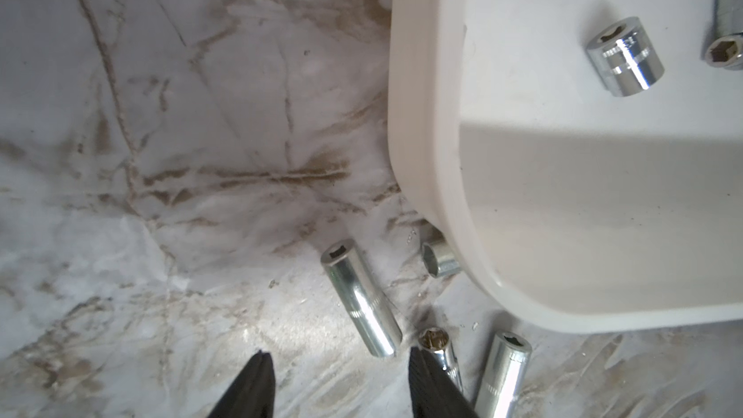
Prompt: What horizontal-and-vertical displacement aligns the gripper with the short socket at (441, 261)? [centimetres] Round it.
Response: Right by 4 cm, up by 1 cm.

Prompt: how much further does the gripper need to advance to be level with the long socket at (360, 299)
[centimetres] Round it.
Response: Around 3 cm.

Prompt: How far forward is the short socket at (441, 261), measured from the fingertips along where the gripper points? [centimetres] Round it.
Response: Around 4 cm.

